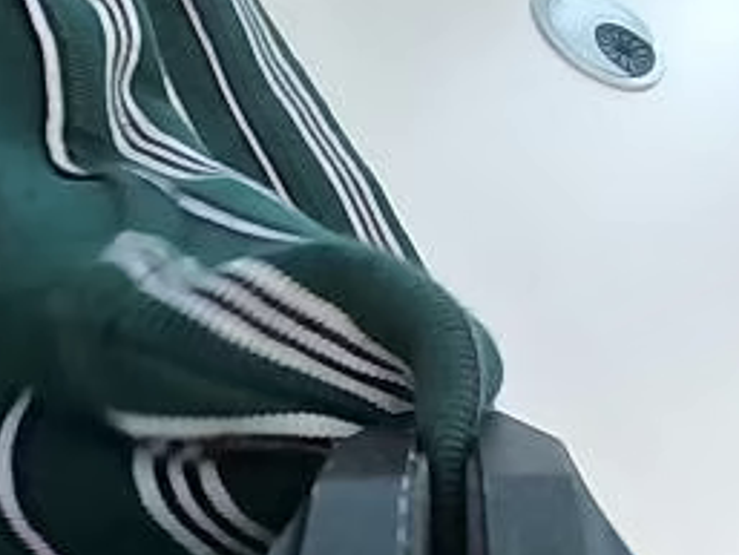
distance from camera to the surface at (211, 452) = 11 cm
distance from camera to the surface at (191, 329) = 11 cm
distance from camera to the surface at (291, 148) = 24 cm
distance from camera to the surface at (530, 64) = 32 cm
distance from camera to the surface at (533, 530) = 7 cm
